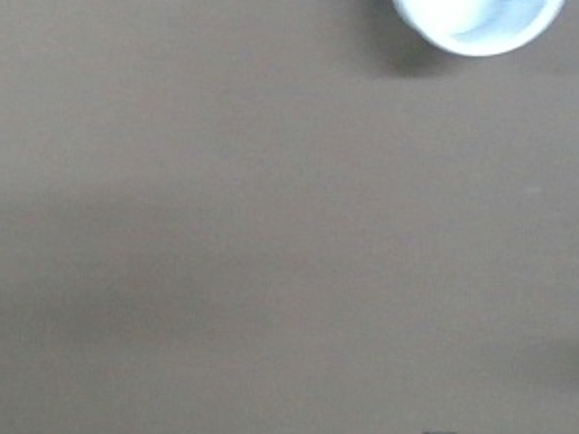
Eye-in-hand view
Quick one: the point at [548, 95] nearer the lens than the point at [483, 37]?
1: Yes 2: No
=> 2
How far apart are the point at [578, 258] and the point at [264, 74] in real space, point to point?
1: 13.4cm 2: 27.6cm
=> 2
Using depth, how far is the point at [548, 95] from the point at [483, 37]?
1: 10.2cm 2: 5.5cm
=> 1
Is the point at [332, 243] less than 40cm away from where the picture was taken?
1: Yes 2: No
=> 2
So how far away from us is the point at [244, 10] in this picture?
1: 13.6cm 2: 21.5cm 3: 53.5cm 4: 33.9cm
=> 3
Give the depth of the point at [264, 74] relative to the camera.
1: 111.7cm 2: 54.9cm
=> 2
Need depth of the point at [578, 258] from the camera.
1: 58.5cm 2: 31.8cm
=> 1
please estimate depth for the point at [295, 47]
1: 99.6cm 2: 183.0cm 3: 54.2cm 4: 336.1cm
=> 3
